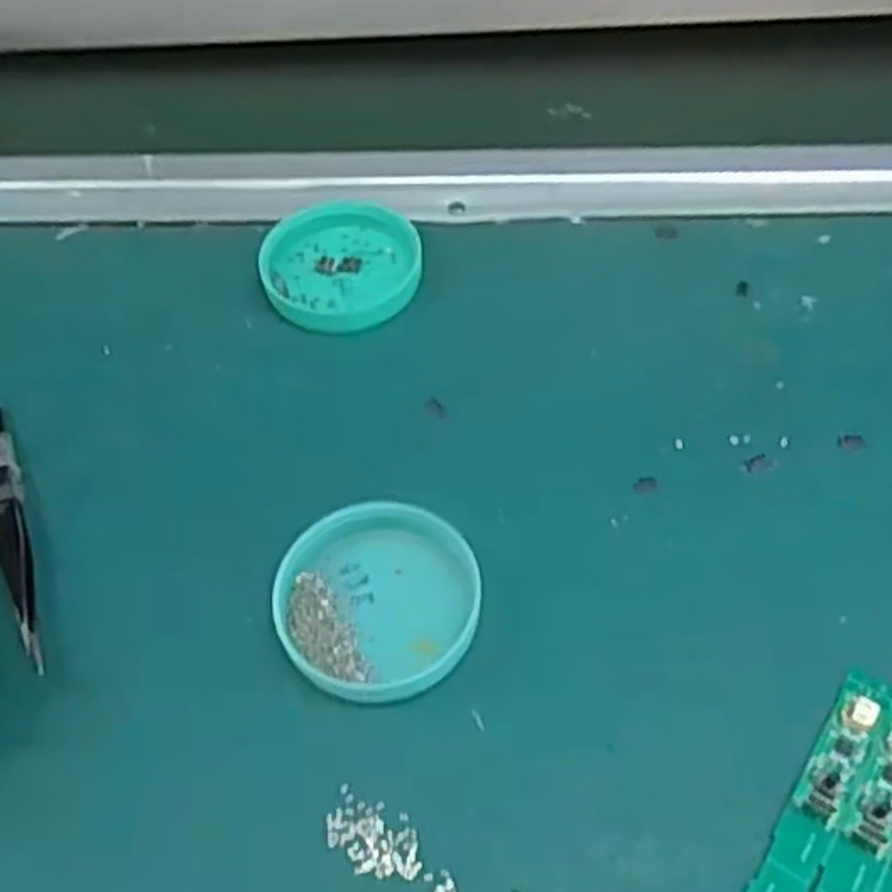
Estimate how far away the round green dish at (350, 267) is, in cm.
40.4
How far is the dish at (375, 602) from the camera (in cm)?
30.4
